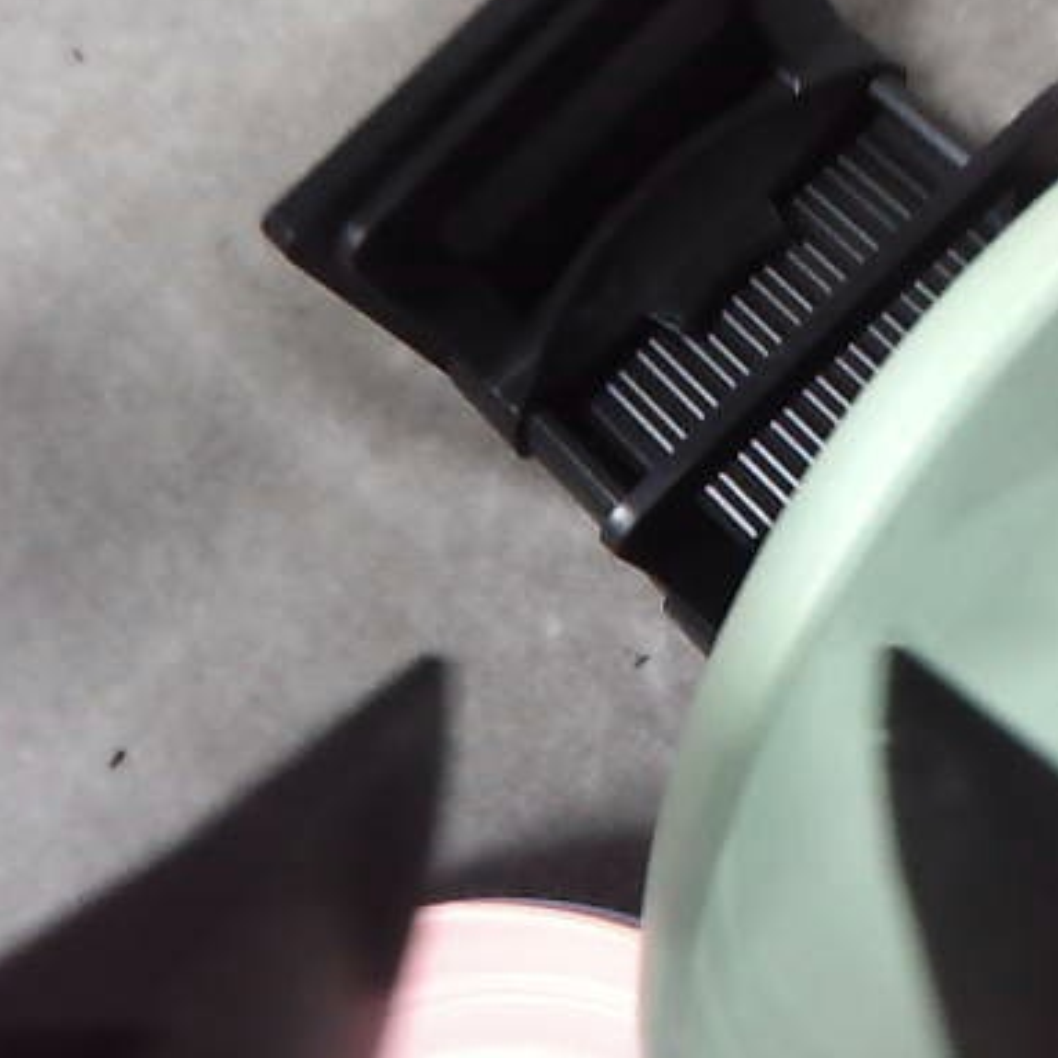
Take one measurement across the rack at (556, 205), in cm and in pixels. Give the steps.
Actual size ≈ 11.2 cm
Edge pixels: (492, 427), (863, 36)
Size in the image = √((863 - 492)² + (427 - 36)²) = 539 px
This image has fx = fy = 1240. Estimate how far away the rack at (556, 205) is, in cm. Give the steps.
Distance = focal length × actual size / size in the image = 1240 × 11.2 / 539 = 25.8 cm
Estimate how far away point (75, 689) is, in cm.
28.8
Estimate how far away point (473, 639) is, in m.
0.272
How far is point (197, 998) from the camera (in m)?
0.070
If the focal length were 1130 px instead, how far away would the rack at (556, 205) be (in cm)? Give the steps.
Distance = focal length × actual size / size in the image = 1130 × 11.2 / 539 = 23.5 cm
